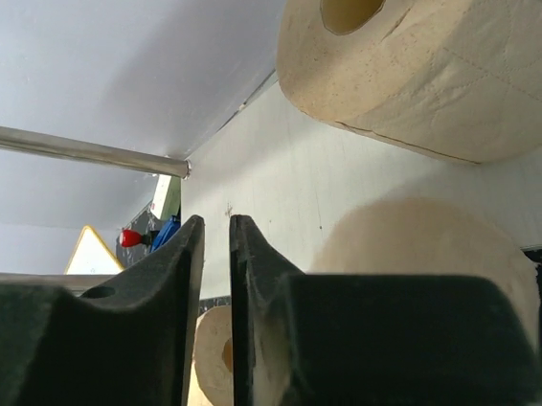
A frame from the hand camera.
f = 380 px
Q: Turning the picture 90 degrees clockwise into portrait, which half would hold the tan roll at (410,49), the top or bottom?
A: Bottom.
Q: Tracing a straight line with your finger from the tan roll at (410,49) toward the white roll at (212,389), do you move right or left?
A: Left.
Q: With y growing downward, would a filter keeping objects whose y is greater than the y of the white roll at (212,389) keep the tan roll at (410,49)?
A: No.
